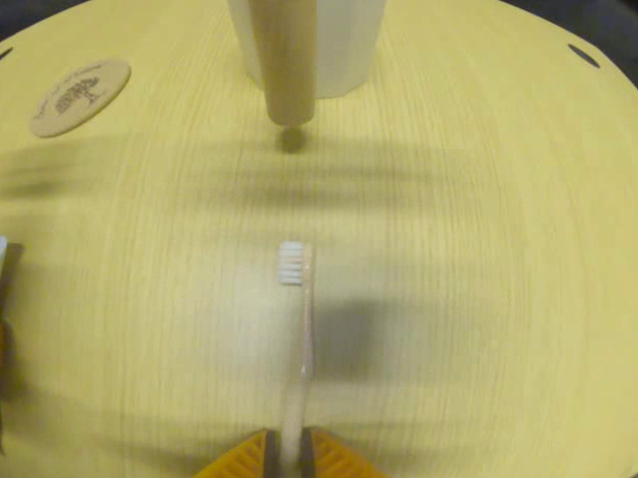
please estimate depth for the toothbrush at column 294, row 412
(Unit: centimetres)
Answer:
Somewhere near 12.5 cm.
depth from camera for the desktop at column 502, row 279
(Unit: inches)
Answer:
About 5.9 in from the camera.
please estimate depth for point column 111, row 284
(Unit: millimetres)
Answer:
142 mm from the camera.
